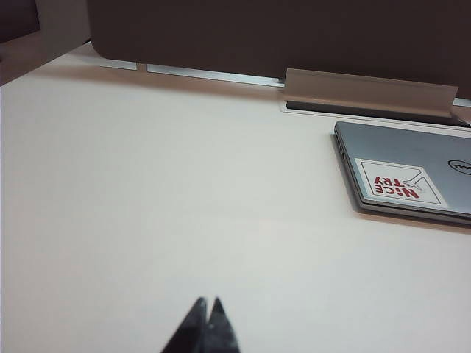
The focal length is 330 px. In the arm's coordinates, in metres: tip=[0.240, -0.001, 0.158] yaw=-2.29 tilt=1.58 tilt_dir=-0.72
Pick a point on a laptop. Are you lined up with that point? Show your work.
Laptop: pixel (412, 176)
Where the gripper would land if it went straight down: below the image
Offset right in the image ~ 0.236 m
Offset up in the image ~ 0.315 m
Image right, in the arm's axes = (cos(yaw), sin(yaw)) = (cos(-2.29), sin(-2.29)) = (-0.659, -0.752)
Image up, in the arm's axes = (-sin(yaw), cos(yaw)) = (0.752, -0.659)
Move = offset right * image right + offset up * image up = 0.236 * (-0.659, -0.752) + 0.315 * (0.752, -0.659) = (0.081, -0.385) m
Target = tip + move = (0.240, -0.001) + (0.081, -0.385) = (0.321, -0.386) m
Length of the move = sqrt(0.081**2 + (-0.385)**2) = 0.393 m
Lined up (within 0.02 m)? 0.393 >= 0.02, so no
